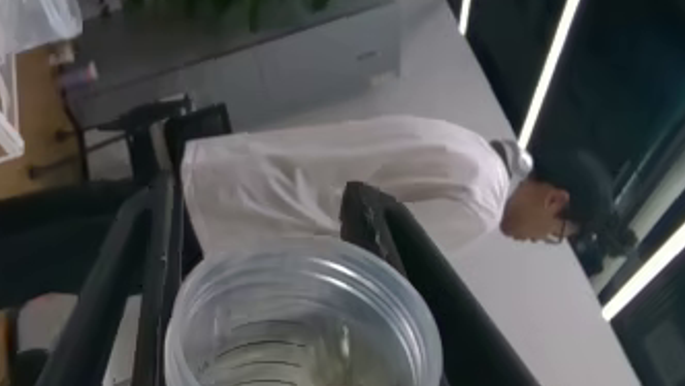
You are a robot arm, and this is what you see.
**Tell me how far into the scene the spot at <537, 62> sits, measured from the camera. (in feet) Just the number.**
16.0

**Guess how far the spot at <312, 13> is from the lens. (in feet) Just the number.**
10.9

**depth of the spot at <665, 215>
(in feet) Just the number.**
13.8

